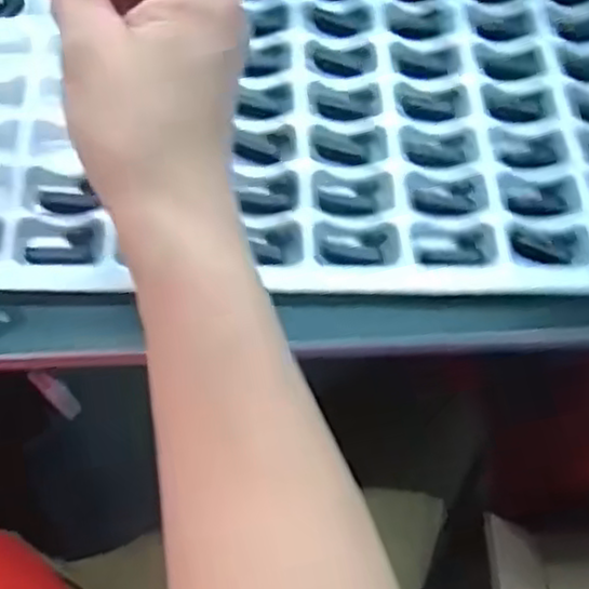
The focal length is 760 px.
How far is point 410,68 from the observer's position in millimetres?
447

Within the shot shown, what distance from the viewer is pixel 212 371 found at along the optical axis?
280mm

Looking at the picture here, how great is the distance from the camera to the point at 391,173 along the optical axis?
41.6 cm

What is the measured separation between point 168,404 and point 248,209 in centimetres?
15.7

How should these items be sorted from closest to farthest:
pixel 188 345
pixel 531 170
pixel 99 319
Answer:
pixel 188 345, pixel 99 319, pixel 531 170

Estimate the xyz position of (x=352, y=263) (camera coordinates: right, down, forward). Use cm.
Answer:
(3.0, -1.7, 39.6)

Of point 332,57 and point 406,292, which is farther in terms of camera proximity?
point 332,57

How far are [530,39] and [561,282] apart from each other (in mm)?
162

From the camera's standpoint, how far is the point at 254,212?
1.335ft

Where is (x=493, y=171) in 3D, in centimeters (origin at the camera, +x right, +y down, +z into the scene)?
(10.9, -6.9, 42.2)

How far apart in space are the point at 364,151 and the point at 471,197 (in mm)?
63

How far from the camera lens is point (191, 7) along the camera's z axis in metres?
0.273

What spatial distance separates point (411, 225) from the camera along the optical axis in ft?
1.339

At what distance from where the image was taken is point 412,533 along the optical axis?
1.891 feet

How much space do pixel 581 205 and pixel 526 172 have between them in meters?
0.034

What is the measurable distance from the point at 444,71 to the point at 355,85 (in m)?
0.055

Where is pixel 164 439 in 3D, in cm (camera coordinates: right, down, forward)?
(-4.6, 5.1, 27.6)

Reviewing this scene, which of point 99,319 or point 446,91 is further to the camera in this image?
point 446,91

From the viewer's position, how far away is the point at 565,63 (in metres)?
0.457

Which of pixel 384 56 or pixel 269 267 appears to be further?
pixel 384 56

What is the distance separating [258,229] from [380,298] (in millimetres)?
73

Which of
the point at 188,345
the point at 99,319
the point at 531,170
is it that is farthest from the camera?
the point at 531,170

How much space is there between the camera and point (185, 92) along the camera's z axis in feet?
0.898
